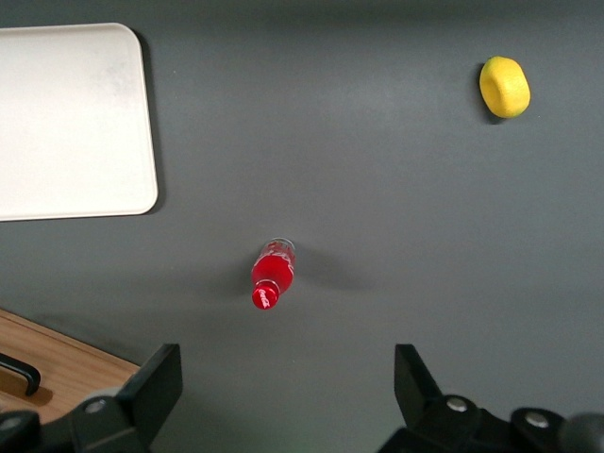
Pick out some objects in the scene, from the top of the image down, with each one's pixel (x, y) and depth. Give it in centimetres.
yellow lemon: [504, 87], 47.1 cm
white tray: [75, 134], 53.4 cm
red soda bottle: [272, 276], 42.2 cm
wooden drawer: [70, 369], 53.9 cm

